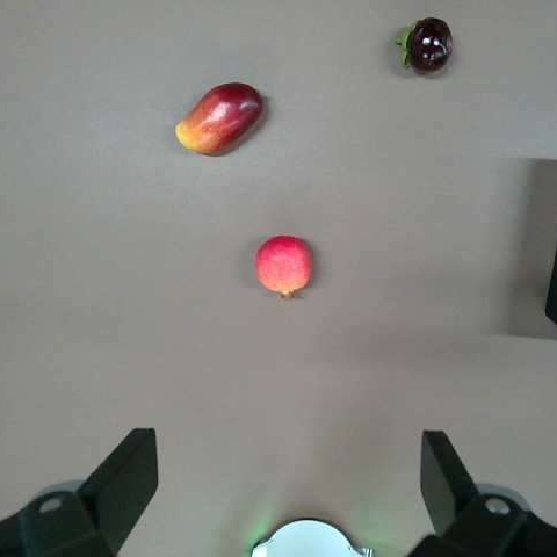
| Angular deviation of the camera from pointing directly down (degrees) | 13 |
